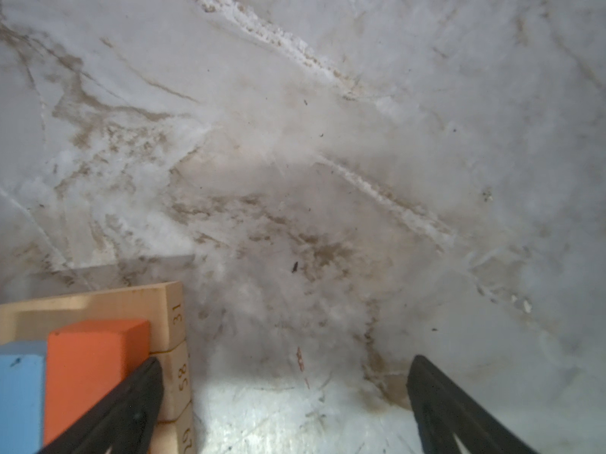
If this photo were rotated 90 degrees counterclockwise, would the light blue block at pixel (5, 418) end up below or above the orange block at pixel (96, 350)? below
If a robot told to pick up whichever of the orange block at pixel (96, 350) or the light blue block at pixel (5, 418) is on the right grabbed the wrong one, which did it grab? the light blue block
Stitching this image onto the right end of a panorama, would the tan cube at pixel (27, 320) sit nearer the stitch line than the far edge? yes
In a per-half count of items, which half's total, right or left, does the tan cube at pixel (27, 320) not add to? right
